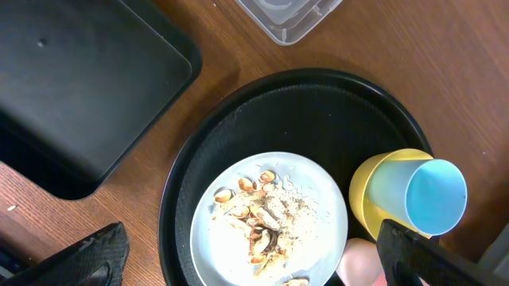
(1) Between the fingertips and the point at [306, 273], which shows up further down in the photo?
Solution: the point at [306, 273]
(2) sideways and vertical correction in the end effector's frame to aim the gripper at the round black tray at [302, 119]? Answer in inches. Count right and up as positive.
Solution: (2.3, -1.6)
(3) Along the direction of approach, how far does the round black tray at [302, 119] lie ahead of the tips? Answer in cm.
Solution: 22.6
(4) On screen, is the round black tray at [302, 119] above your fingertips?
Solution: yes
